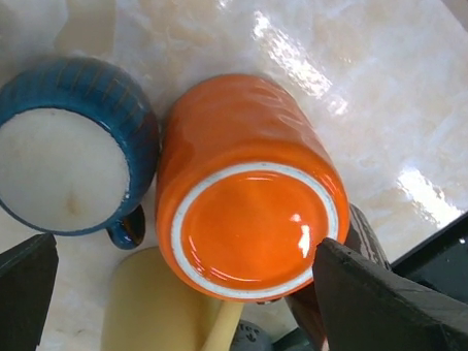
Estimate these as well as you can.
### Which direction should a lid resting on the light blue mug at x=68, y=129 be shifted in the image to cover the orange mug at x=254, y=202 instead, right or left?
Right

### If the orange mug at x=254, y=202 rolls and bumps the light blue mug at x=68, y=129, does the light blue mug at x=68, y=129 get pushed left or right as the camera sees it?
Left

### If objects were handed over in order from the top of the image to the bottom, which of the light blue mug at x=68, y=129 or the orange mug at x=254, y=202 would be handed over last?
The orange mug

